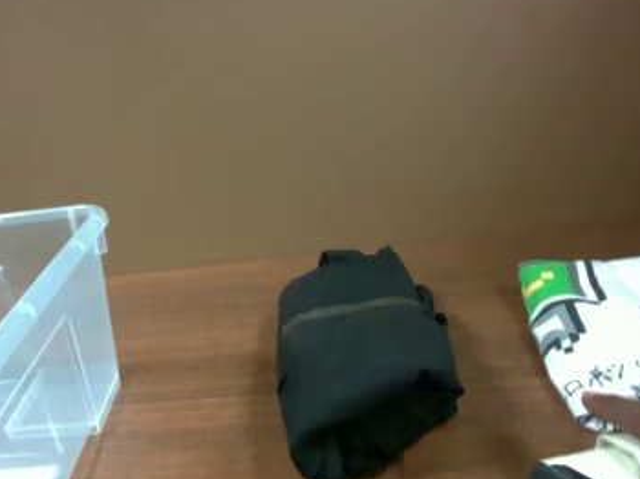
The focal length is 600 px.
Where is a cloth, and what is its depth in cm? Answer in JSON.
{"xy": [370, 384], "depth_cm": 31.7}
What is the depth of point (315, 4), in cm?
52.0
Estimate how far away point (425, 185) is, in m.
0.597
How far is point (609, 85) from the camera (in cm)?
54.8
